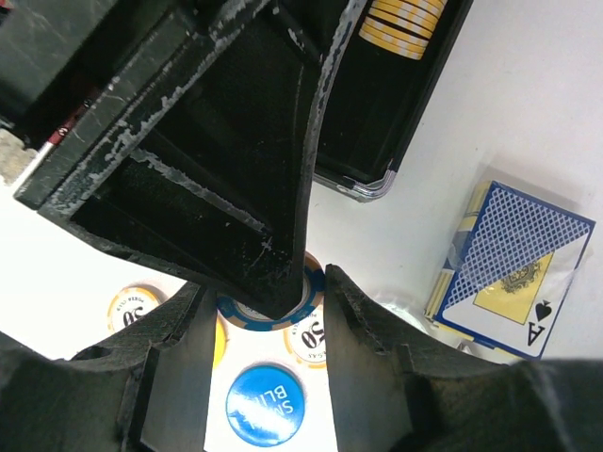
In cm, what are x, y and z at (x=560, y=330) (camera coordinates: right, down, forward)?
(16.1, 6.6, 26.3)

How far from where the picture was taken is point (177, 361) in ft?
0.21

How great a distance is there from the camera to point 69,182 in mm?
74

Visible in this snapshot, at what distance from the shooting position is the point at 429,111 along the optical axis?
268mm

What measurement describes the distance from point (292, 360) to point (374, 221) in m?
0.10

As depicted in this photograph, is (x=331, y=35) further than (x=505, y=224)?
No

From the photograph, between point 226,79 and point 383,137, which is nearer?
point 226,79

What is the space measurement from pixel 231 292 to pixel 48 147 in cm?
6.4

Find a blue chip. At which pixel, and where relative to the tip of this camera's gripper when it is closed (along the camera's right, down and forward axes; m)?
(246,317), offset (-0.008, 0.015, -0.010)

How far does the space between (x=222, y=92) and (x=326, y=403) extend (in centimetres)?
7.8

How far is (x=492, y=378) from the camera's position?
1.35 inches

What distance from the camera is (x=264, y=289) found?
4.87 inches

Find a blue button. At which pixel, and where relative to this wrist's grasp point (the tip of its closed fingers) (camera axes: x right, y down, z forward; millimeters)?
[265, 404], offset (-12, 96, 105)

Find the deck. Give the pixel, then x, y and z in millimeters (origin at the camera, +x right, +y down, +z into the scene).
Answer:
[515,268], at (124, 25, 243)

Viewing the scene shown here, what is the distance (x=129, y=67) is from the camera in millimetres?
68

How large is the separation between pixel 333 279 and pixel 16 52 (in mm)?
97

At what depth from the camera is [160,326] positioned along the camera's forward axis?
8.6 centimetres

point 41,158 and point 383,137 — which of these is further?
point 383,137

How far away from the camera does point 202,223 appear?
10.4 cm

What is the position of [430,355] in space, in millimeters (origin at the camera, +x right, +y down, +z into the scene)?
(22, 23, 73)
